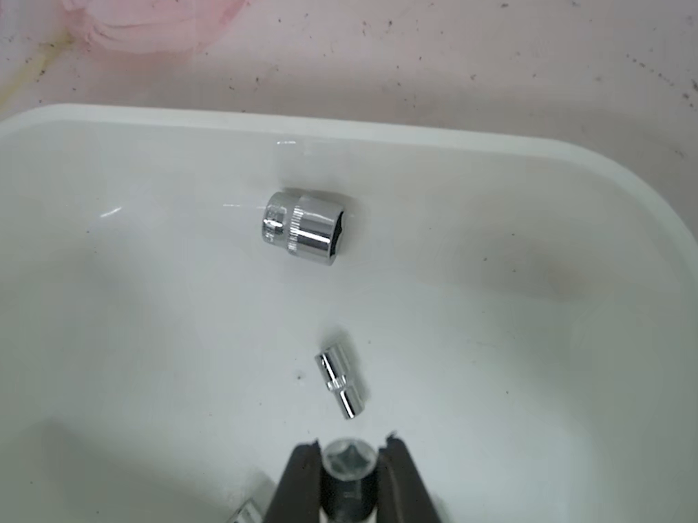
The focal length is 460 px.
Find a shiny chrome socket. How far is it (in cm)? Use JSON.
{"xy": [301, 221], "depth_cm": 18.0}
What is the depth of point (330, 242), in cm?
17.9
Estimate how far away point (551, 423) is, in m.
0.177
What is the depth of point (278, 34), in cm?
22.2
